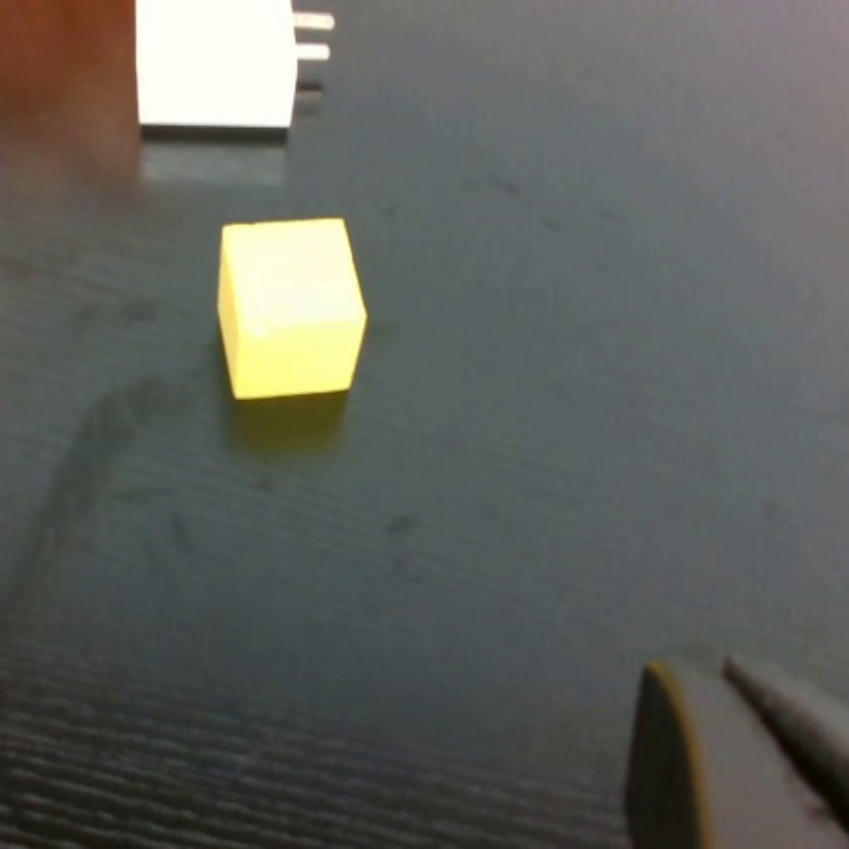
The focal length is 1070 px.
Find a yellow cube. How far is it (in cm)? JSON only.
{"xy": [289, 299], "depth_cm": 29.4}
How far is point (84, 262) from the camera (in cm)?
33.8
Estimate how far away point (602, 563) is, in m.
0.30
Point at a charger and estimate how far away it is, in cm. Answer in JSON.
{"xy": [214, 61], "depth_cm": 35.5}
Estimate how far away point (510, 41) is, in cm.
41.7
